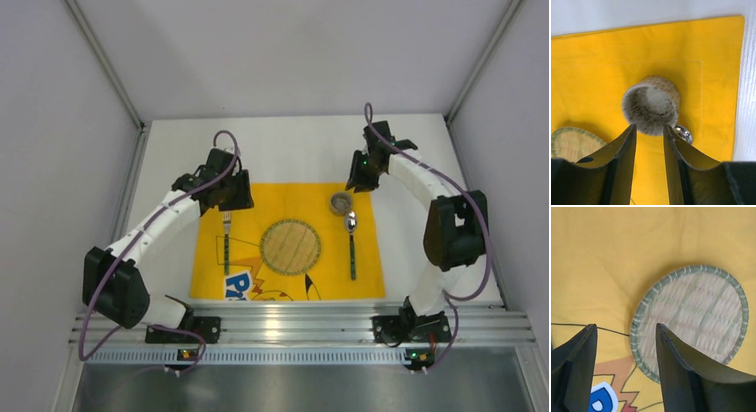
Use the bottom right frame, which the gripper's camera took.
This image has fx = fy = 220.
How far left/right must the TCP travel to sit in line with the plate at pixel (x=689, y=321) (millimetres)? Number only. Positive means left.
-91
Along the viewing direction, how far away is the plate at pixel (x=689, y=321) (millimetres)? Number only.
314
